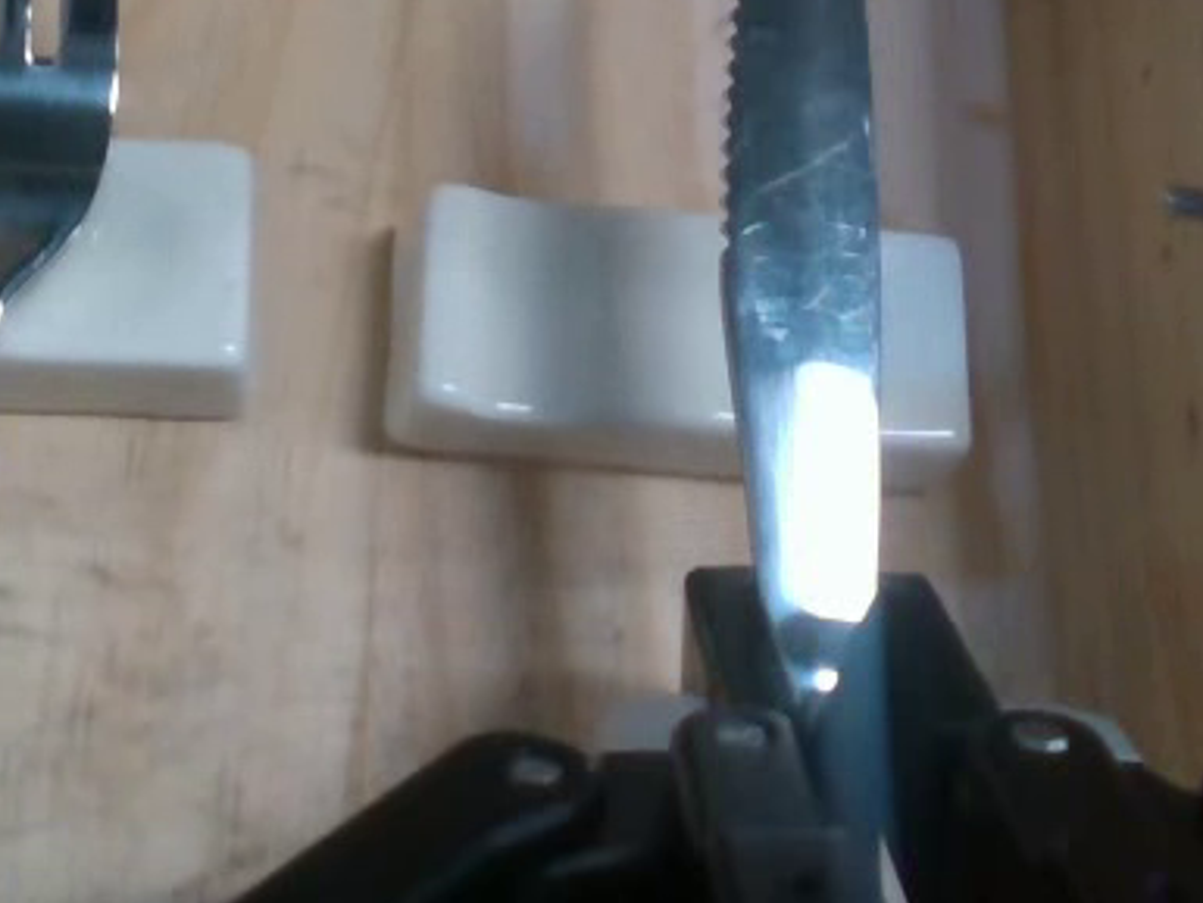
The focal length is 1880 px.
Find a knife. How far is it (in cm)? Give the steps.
Pixel: (798, 279)
Edge pixels: (726, 201), (876, 201)
Size in pixels = 876 - 726 = 150 px
Physical size ≈ 1.4 cm
Depth = focal length · physical size / size in pixels = 1880 · 1.4 / 150 = 17.5 cm
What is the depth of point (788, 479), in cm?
17.0
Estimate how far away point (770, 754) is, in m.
0.135
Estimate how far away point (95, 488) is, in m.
0.236
